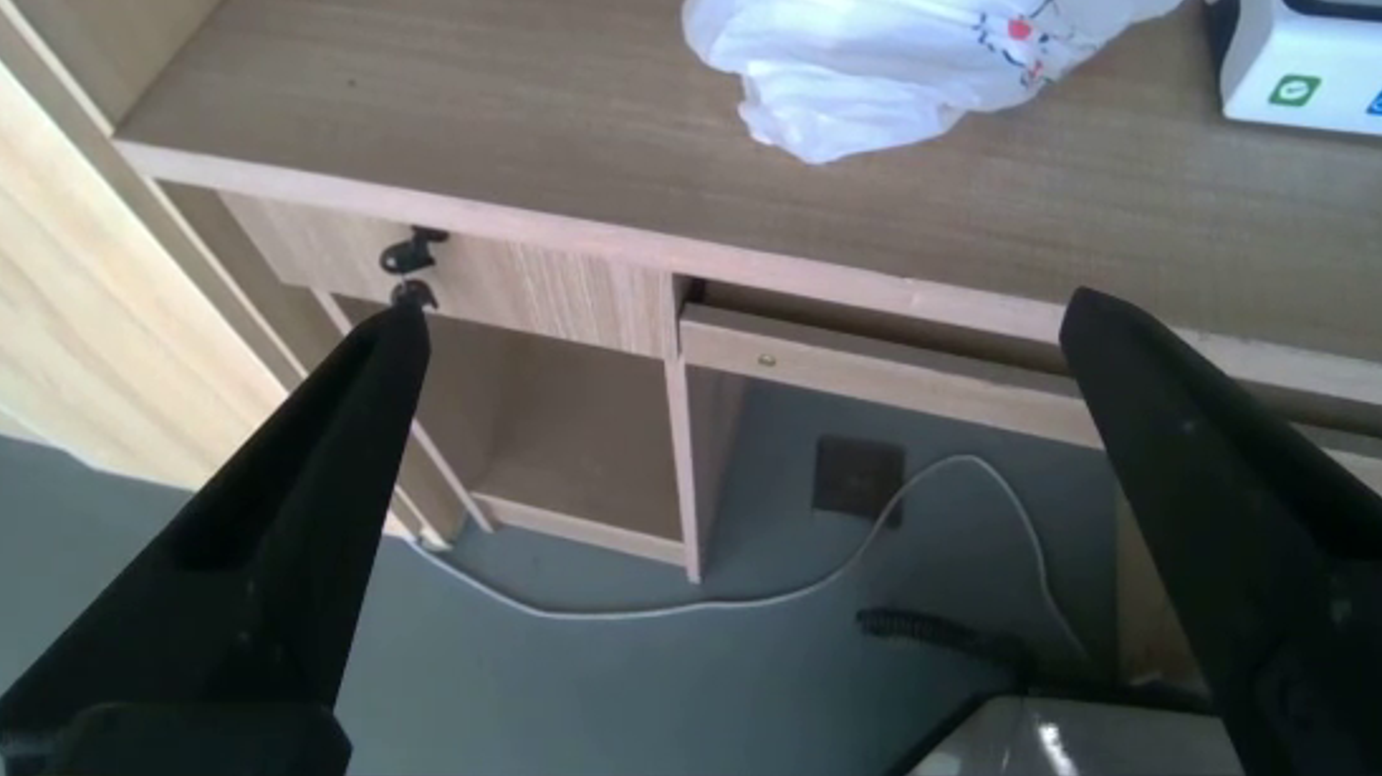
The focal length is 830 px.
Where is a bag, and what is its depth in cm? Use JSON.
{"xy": [918, 16], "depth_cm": 37.1}
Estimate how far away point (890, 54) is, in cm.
37.2
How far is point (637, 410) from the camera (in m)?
1.034
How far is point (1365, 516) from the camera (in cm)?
8.2
